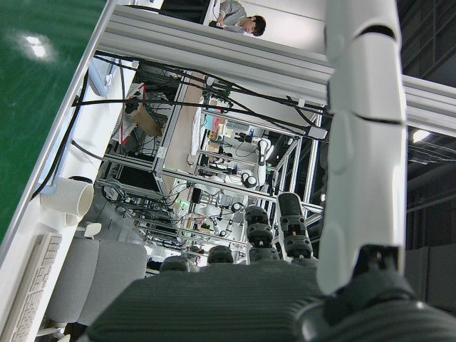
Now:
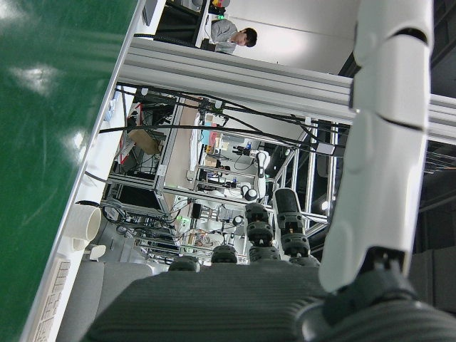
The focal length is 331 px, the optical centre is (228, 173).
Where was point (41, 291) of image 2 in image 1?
[2, 255]
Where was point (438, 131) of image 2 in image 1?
[438, 122]
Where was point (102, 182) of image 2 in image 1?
[97, 159]
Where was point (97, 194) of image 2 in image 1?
[92, 171]
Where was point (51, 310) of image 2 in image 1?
[40, 283]
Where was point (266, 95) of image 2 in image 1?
[259, 74]
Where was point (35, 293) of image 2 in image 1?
out of view
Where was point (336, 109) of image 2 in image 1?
hidden
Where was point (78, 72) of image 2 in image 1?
[46, 29]
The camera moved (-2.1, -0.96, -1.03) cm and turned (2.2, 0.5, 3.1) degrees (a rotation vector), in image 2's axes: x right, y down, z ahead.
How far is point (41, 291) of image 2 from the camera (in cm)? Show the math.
In image 1: (2, 255)
Lens distortion: small
Without the rotation = (2, 255) rotated by (-2.2, -0.5, -3.1) degrees = (0, 282)
Shift in x = 0 - 41 = -41 px
Pixels from centre = 0 - 228 = -228 px
Depth = (focal length * move right - pixels from centre * move ahead) / shift = (331 * (-2.1) - (-228) * (-1.03)) / (-41) = (-695.1 - 234.84) / (-41) = -929.94 / (-41) = 22.7 cm
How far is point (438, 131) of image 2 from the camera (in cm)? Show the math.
In image 1: (438, 122)
Lens distortion: small
Without the rotation = (438, 122) rotated by (-2.2, -0.5, -3.1) degrees = (430, 124)
Shift in x = 430 - 438 = -8 px, too small to triangulate
Estimated depth ≈ 47.4 cm
